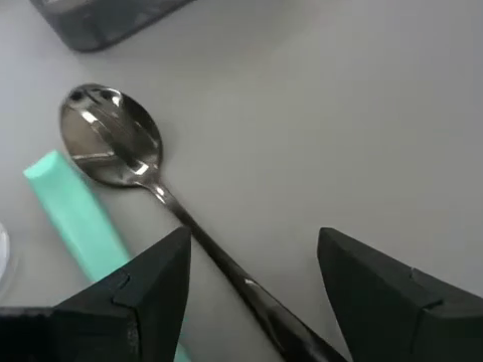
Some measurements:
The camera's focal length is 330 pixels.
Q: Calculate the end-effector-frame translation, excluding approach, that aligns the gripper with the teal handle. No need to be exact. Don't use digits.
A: Left by seven centimetres; up by zero centimetres
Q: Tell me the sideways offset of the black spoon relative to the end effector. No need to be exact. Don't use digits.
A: Left by six centimetres
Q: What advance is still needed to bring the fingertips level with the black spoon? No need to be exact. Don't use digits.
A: Four centimetres
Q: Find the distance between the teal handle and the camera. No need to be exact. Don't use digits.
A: Twelve centimetres
